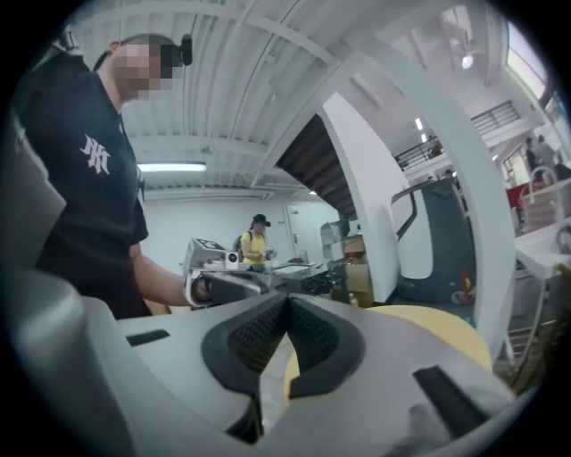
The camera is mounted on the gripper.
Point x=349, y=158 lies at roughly 1.166 metres from the camera.
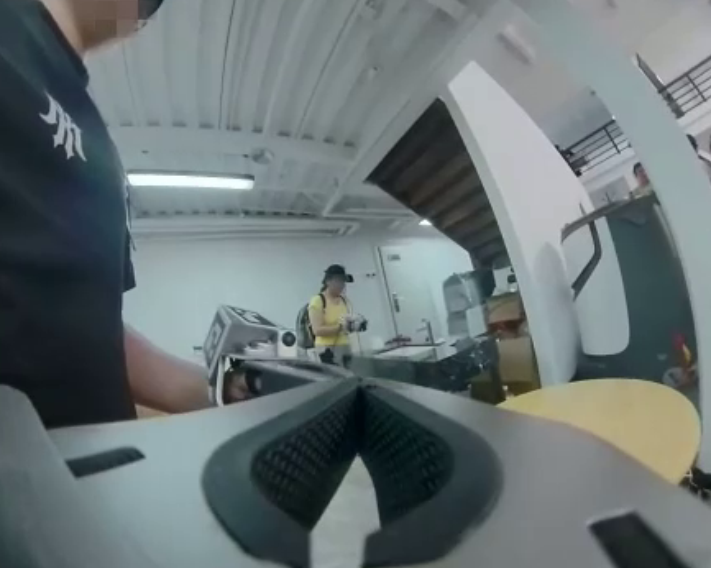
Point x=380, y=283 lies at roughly 4.200 metres from the camera.
